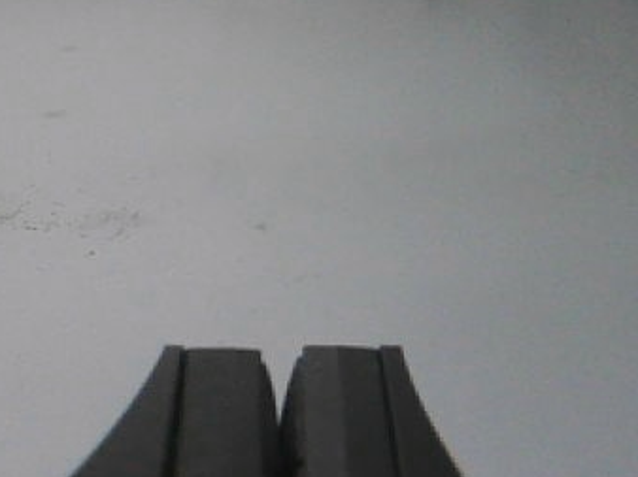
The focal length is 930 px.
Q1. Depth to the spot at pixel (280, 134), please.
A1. 216.9 cm

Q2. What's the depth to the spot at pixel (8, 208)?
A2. 186.5 cm

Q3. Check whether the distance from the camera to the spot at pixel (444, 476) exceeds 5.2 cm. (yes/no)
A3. Yes

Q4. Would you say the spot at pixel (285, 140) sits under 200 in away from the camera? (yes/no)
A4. Yes

